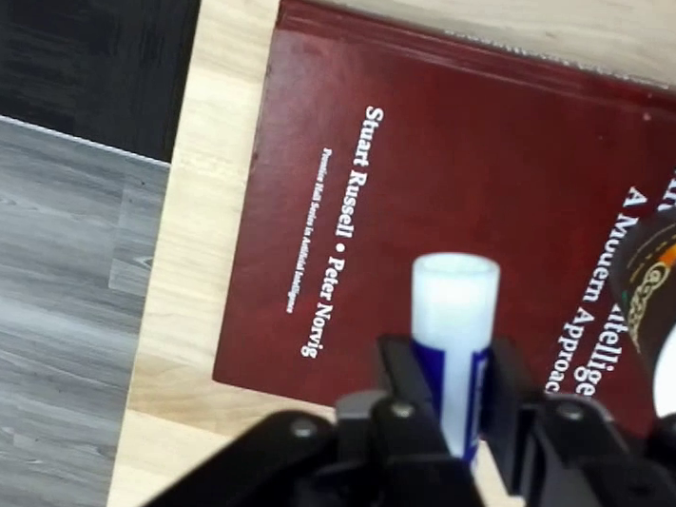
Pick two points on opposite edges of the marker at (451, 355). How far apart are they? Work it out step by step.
Physical size ≈ 1.7 cm
Edges: (415, 352), (487, 359)
Size in the image = √((487 - 415)² + (359 - 352)²) = 72 px
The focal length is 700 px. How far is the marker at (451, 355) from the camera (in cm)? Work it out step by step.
Distance from the camera = focal length · physical size / size in the image = 700 · 1.7 / 72 = 16.5 cm
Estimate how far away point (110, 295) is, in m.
1.36
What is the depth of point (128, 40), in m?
1.16
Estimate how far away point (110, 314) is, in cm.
138.0
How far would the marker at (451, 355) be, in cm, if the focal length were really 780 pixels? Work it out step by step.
Distance from the camera = focal length · physical size / size in the image = 780 · 1.7 / 72 = 18.4 cm
